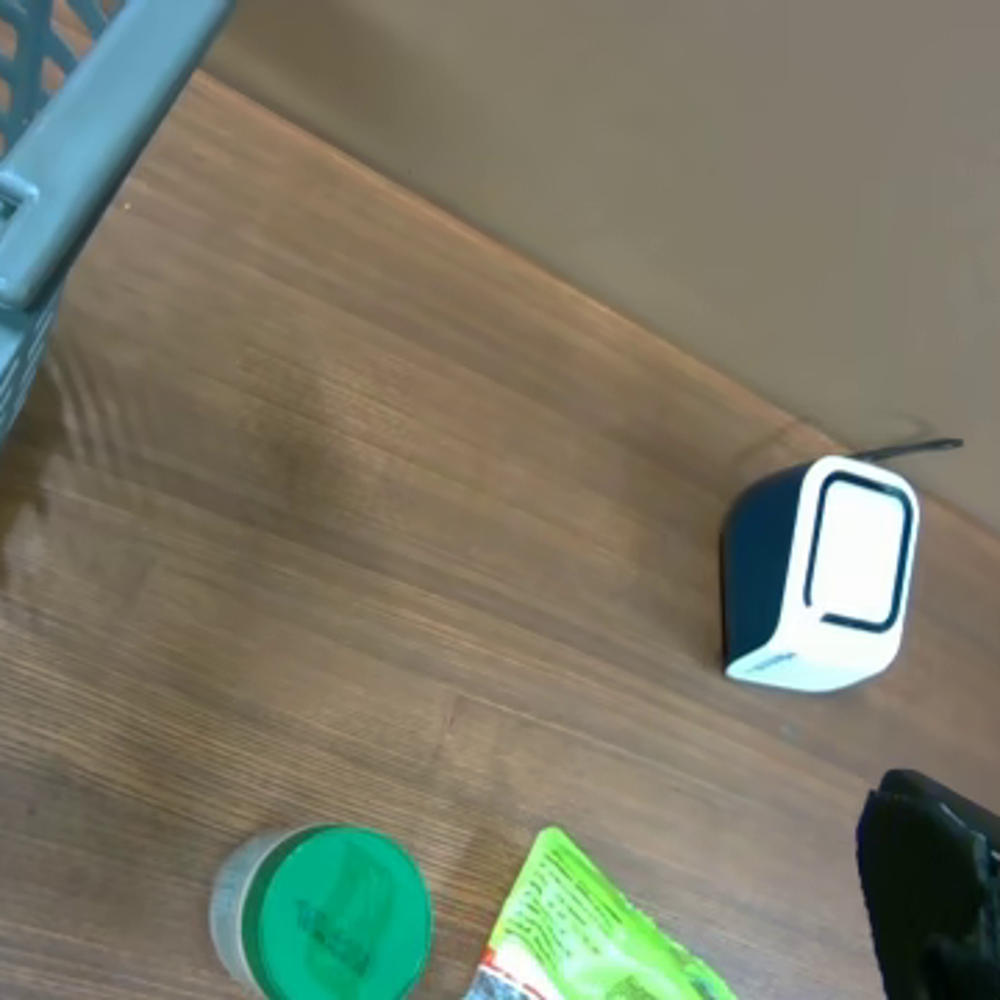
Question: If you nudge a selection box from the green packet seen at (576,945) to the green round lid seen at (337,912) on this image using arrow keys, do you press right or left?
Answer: Left

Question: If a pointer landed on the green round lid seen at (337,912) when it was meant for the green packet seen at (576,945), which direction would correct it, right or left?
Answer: Right

